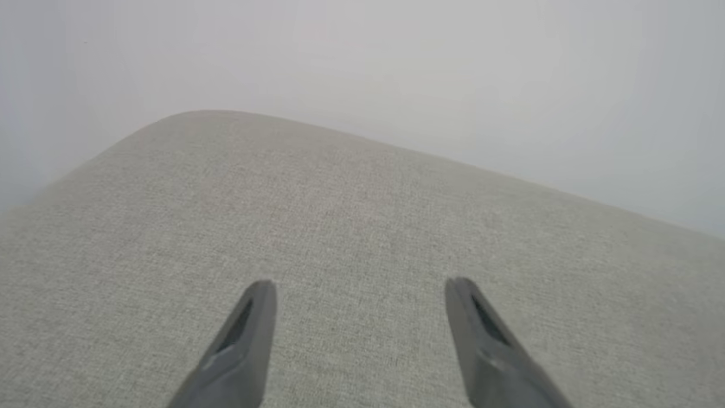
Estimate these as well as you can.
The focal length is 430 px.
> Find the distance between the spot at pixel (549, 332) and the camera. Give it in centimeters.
24.0 centimeters
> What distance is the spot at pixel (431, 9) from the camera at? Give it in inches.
20.2 inches
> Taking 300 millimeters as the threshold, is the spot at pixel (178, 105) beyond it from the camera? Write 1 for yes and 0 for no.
1
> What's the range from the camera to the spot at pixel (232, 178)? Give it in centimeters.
33.6 centimeters
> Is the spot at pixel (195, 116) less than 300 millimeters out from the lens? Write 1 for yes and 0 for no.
0
